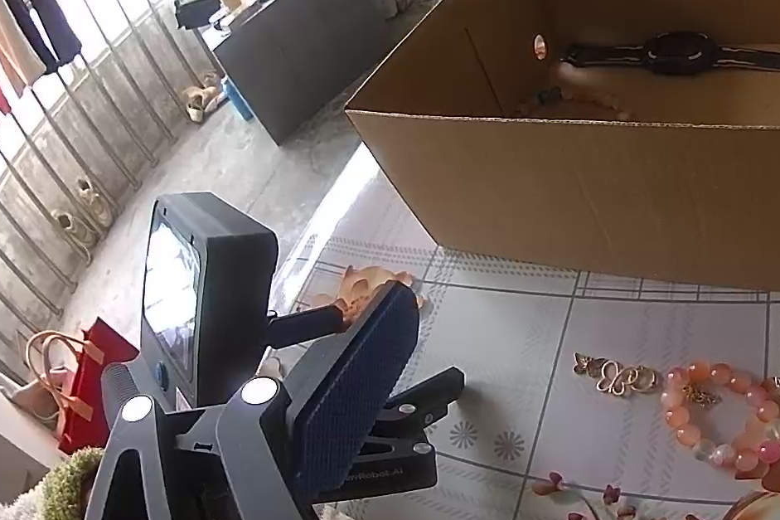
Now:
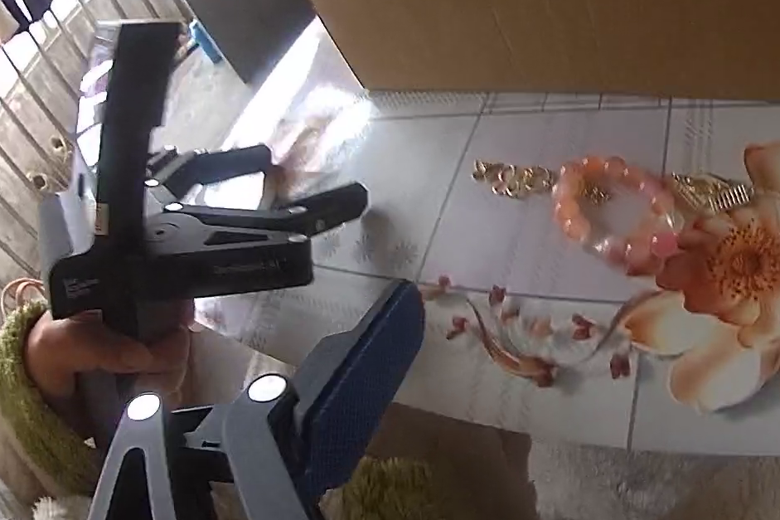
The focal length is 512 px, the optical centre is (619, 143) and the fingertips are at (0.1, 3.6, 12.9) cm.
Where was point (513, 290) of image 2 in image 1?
[626, 490]
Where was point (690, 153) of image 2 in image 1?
out of view
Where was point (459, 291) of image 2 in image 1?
[573, 488]
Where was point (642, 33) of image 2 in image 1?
[748, 247]
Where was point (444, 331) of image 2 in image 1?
out of view
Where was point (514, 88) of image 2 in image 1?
[607, 271]
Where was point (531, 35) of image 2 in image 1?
[631, 237]
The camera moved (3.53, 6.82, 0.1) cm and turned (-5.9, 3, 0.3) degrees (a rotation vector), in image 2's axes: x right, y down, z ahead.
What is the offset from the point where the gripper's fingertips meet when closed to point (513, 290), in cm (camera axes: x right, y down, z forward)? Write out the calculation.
In image 1: (626, 490)
Lens distortion: too large to triangulate
Depth by eye ≈ 18.9 cm
Right of the camera ≈ -4.1 cm
Down from the camera ≈ 5.7 cm
Offset = (right, down, depth) - fingertips = (-4.1, 5.7, 18.9) - (0.1, 3.6, 12.9) = (-4.2, 2.1, 6.0) cm
Between the fingers? no
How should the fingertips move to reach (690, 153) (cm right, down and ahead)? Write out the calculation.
In image 1: out of view, so can't triangulate
Depth by eye ≈ 21.8 cm
Right of the camera = (x - centre x) × depth / focal length = (690 - 619) × 21.8 / 512 = 3.0 cm
Down from the camera = (y - centre y) × depth / focal length = (153 - 143) × 21.8 / 512 = 0.4 cm
Offset = (right, down, depth) - fingertips = (3.0, 0.4, 21.8) - (0.1, 3.6, 12.9) = (2.9, -3.2, 8.9) cm
Between the fingers? no
